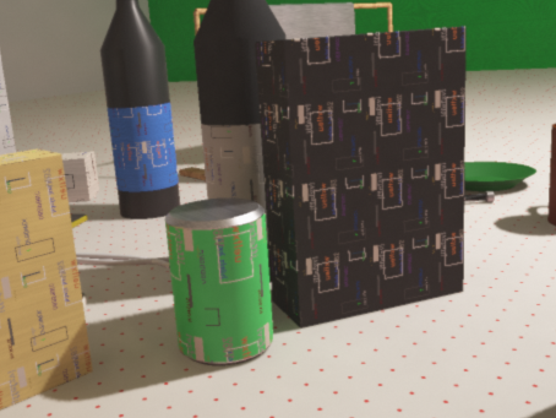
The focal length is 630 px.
Operator: Which of these is closer to the viewer: the can at pixel (219, 280) or the plate at pixel (495, 173)?
A: the plate
B: the can
Robot: B: the can
Operator: Please compute the straight-line distance between the can at pixel (219, 280) and the box at pixel (0, 277).
A: 31 cm
B: 14 cm
C: 68 cm
D: 146 cm
Robot: B: 14 cm
Operator: So how far away from us is the point at (308, 200) in this picture?
A: 27 cm
B: 49 cm
Robot: B: 49 cm
Operator: Not the pixel distance, the real one: how far is the point at (184, 251) from the plate at pixel (495, 173)?
A: 67 cm
B: 45 cm
C: 101 cm
Robot: A: 67 cm
Operator: Compute the depth of the point at (436, 267) in camera coordinates.
A: 80 cm
B: 55 cm
C: 116 cm
Robot: B: 55 cm
Operator: What is the depth value of the box at pixel (0, 277)?
A: 201 cm
B: 69 cm
C: 40 cm
D: 118 cm
Robot: C: 40 cm
Operator: Of the point at (282, 407) and the point at (127, 140), which one is farther from the camera?
A: the point at (127, 140)
B: the point at (282, 407)
Robot: A: the point at (127, 140)
